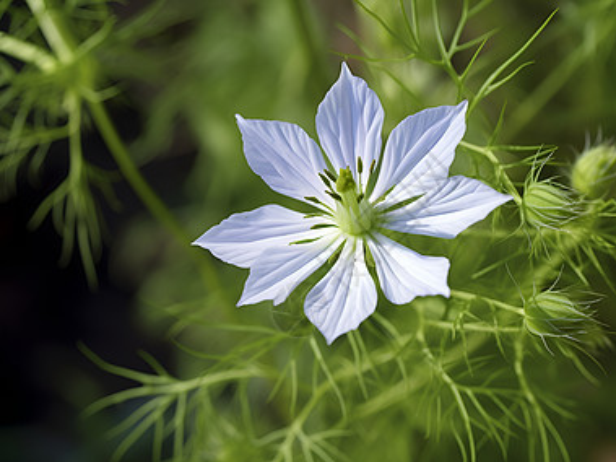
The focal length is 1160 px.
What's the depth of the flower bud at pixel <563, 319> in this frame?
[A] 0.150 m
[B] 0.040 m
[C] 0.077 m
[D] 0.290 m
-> [A]
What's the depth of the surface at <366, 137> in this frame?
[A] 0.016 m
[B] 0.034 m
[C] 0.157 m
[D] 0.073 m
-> [C]
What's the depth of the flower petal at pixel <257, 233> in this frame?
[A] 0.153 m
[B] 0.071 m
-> [A]
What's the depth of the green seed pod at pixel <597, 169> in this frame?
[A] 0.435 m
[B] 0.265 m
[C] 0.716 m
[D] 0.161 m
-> [D]
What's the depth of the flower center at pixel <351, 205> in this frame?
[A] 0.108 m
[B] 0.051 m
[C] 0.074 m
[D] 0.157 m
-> [D]
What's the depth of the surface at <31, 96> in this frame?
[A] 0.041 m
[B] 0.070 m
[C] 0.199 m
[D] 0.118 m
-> [C]
